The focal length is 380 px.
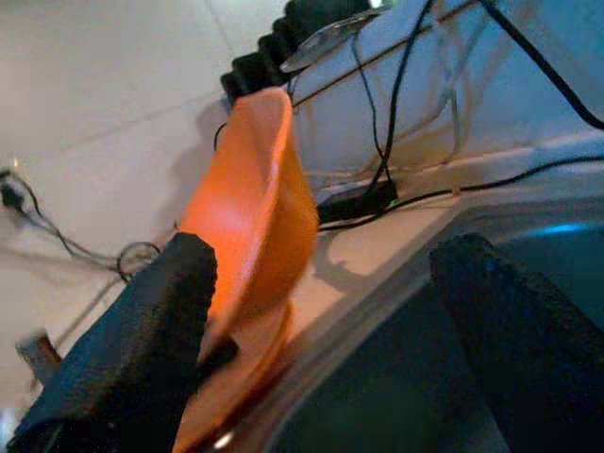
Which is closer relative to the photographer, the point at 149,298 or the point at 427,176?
the point at 149,298

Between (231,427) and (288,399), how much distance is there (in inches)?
1.79

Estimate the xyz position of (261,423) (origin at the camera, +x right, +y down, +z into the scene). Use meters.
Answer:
(-0.029, 0.143, 0.269)

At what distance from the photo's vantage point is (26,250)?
731 millimetres

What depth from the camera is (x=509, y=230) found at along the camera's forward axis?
0.35m

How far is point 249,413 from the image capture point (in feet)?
0.93

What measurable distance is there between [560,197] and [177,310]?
393mm

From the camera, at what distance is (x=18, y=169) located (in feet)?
2.40

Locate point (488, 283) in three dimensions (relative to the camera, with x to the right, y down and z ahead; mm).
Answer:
(39, 13, 80)

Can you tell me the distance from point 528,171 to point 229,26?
821mm

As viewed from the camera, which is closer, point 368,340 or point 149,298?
point 149,298

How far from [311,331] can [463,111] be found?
0.30 m

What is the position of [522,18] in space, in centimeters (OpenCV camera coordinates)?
(20.1, -18.7, 34.5)

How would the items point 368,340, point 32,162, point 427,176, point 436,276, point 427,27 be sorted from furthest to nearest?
point 32,162, point 427,176, point 427,27, point 368,340, point 436,276

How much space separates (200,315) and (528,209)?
37.8 cm

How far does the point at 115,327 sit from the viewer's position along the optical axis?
0.209 feet

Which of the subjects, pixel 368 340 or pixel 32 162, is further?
pixel 32 162

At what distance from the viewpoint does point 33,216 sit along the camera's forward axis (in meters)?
0.74

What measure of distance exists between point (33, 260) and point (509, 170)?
830mm

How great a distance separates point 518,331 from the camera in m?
0.07

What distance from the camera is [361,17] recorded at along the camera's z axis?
477 millimetres

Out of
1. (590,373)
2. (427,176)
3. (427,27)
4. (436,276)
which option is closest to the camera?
(590,373)

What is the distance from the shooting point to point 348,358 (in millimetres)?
301
